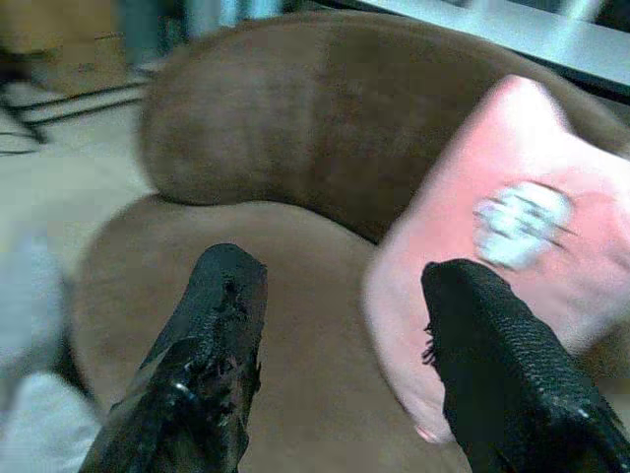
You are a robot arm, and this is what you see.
distance camera the pink pillow at (x=512, y=236)

362 mm

For this image, determine the depth of the point at (x=317, y=392).

508 mm

Please tell me whether the point at (x=283, y=185) or the point at (x=434, y=183) is farther from the camera.

the point at (x=283, y=185)

Quick one: depth of the point at (x=356, y=444)?

477 mm

Let me know the depth of the point at (x=122, y=262).

624 mm

Distance of the point at (x=457, y=428) from the lens?

77 mm

